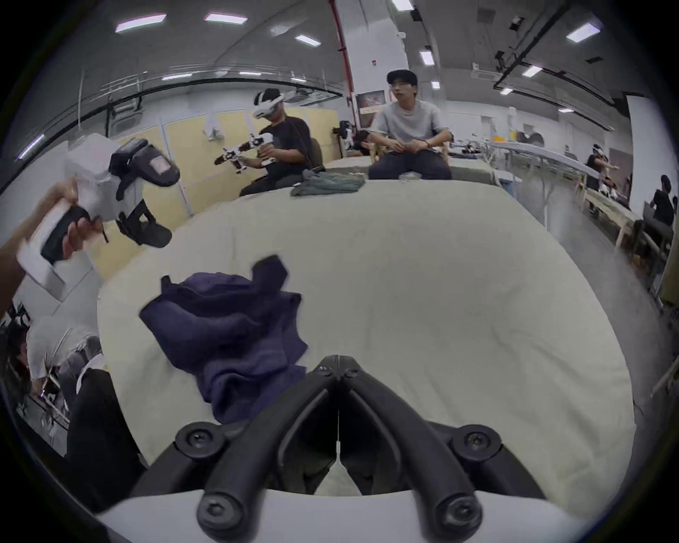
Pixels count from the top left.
[request] Depth estimate for the point at (359, 98), please. Tell me briefly.
[reply] Somewhere near 2.78 m.
[request] Would the point at (442, 276) be farther from the viewpoint than the point at (432, 347)?
[reply] Yes
[request] Would the point at (387, 101) be farther from the viewpoint than the point at (275, 346)?
[reply] Yes
